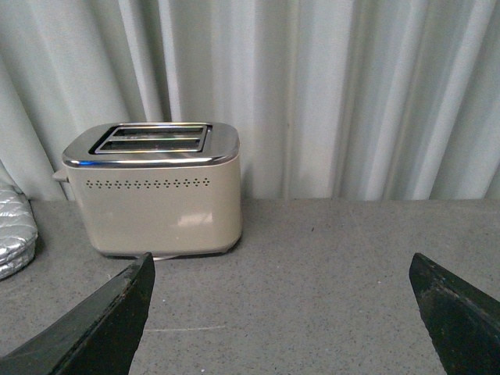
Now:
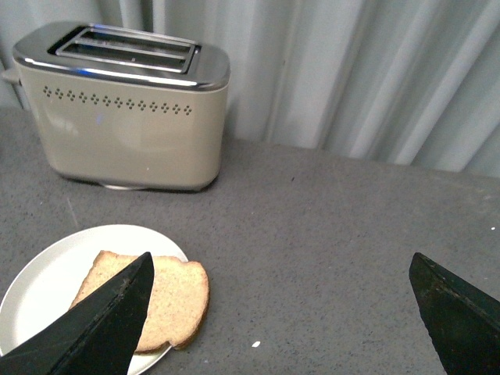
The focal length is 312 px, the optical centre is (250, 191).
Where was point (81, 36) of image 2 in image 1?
[114, 134]
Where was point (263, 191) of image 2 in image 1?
[286, 244]
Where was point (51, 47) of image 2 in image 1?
[91, 148]
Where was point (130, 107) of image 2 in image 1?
[157, 186]
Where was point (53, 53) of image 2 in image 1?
[93, 153]
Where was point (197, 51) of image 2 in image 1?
[209, 130]
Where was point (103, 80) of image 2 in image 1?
[133, 167]
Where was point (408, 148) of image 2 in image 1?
[421, 183]
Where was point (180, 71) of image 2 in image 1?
[196, 150]
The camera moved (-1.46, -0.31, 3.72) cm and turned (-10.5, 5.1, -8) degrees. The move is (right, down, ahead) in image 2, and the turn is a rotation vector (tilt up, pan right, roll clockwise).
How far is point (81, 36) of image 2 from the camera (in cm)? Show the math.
Same point in image 1: (114, 134)
Lens distortion: small
Without the rotation = (114, 134) rotated by (10.5, -5.1, 8) degrees = (85, 45)
Shift in y = 45 - 36 = 9 px, too small to triangulate
Estimated depth ≈ 40.9 cm
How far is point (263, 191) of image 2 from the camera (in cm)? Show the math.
Same point in image 1: (286, 244)
Lens distortion: small
Without the rotation = (286, 244) rotated by (10.5, -5.1, 8) degrees = (254, 189)
Shift in x = 254 - 263 = -9 px, too small to triangulate
Estimated depth ≈ 52.3 cm
